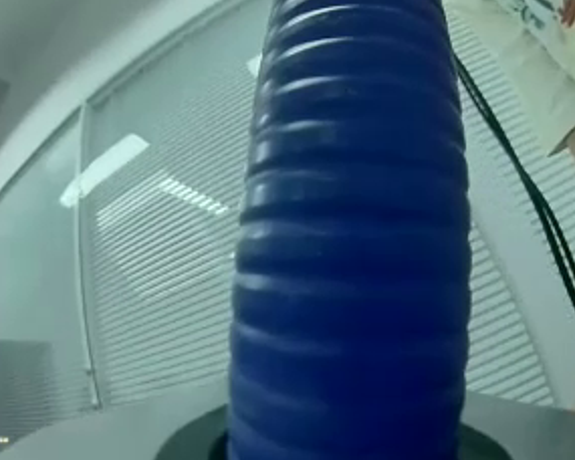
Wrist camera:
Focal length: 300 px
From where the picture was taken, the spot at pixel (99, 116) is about 126 cm away.
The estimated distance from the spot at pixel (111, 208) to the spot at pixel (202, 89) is 55 cm.
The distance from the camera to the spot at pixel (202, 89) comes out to 101 cm.
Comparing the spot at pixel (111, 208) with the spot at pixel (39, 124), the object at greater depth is the spot at pixel (39, 124).
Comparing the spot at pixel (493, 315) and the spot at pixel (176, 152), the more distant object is the spot at pixel (176, 152).
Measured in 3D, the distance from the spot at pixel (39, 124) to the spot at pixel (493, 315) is 230 cm.
